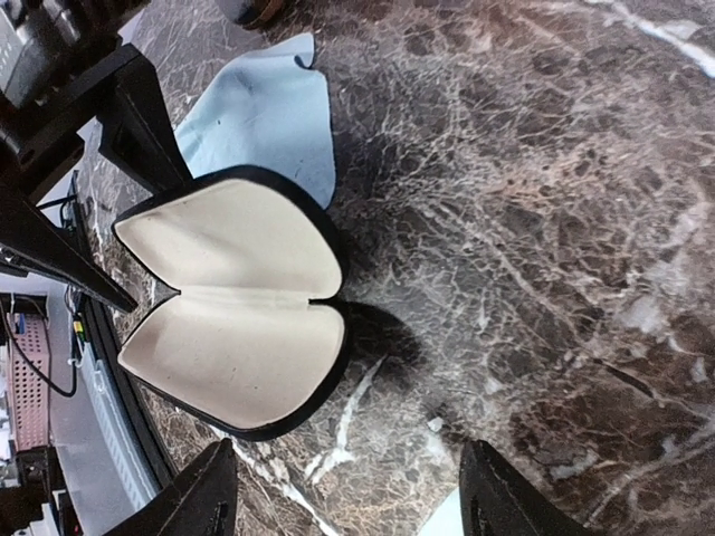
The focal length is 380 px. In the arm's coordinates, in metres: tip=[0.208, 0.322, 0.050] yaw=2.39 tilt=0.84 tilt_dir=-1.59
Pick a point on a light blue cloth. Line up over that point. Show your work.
Light blue cloth: pixel (261, 114)
Going straight down, the gripper lands at: (418, 429)
Gap right in the picture ≈ -0.088 m
Gap up in the picture ≈ 0.151 m
Picture right, in the arm's axes = (cos(yaw), sin(yaw)) = (cos(2.39), sin(2.39)) = (-0.731, 0.683)
Picture up, in the arm's axes = (-sin(yaw), cos(yaw)) = (-0.683, -0.731)
Move = gap right × picture right + gap up × picture up = -0.088 × (-0.731, 0.683) + 0.151 × (-0.683, -0.731) = (-0.039, -0.170) m
New position = tip + move = (0.208, 0.322) + (-0.039, -0.170) = (0.169, 0.152) m
Length of the move = √((-0.039)² + (-0.170)²) = 0.174 m
Already lined up (within 0.02 m)? 0.174 ≥ 0.02, so no
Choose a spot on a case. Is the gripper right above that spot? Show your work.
Case: pixel (244, 348)
Going straight down, the gripper lands at: (418, 429)
Gap right in the picture ≈ -0.073 m
Gap up in the picture ≈ 0.027 m
Picture right, in the arm's axes = (cos(yaw), sin(yaw)) = (cos(2.39), sin(2.39)) = (-0.731, 0.683)
Picture up, in the arm's axes = (-sin(yaw), cos(yaw)) = (-0.683, -0.731)
Move = gap right × picture right + gap up × picture up = -0.073 × (-0.731, 0.683) + 0.027 × (-0.683, -0.731) = (0.035, -0.070) m
New position = tip + move = (0.208, 0.322) + (0.035, -0.070) = (0.243, 0.252) m
Length of the move = √(0.035² + (-0.070)²) = 0.078 m
Lined up (within 0.02 m)? 0.078 ≥ 0.02, so no
